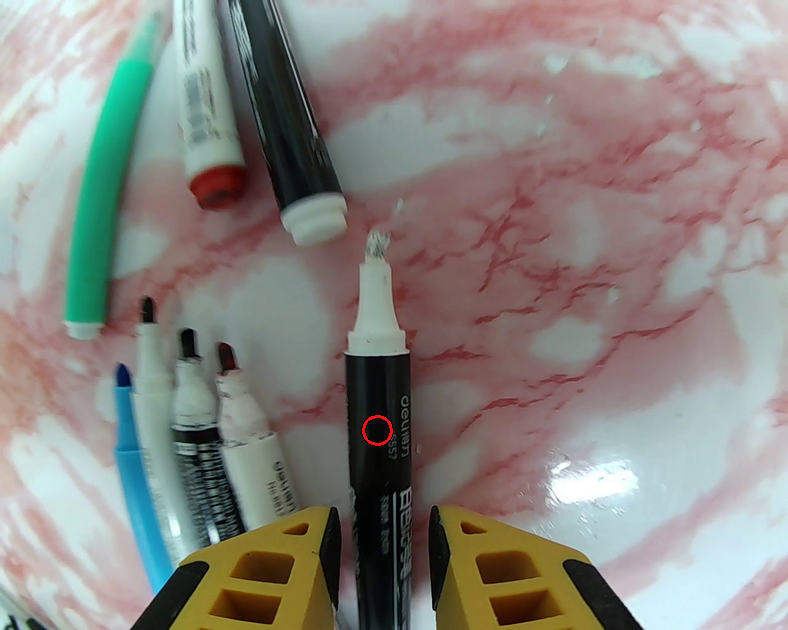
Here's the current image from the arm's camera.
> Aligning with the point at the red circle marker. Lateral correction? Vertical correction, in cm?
Right: 0 cm, up: 2 cm
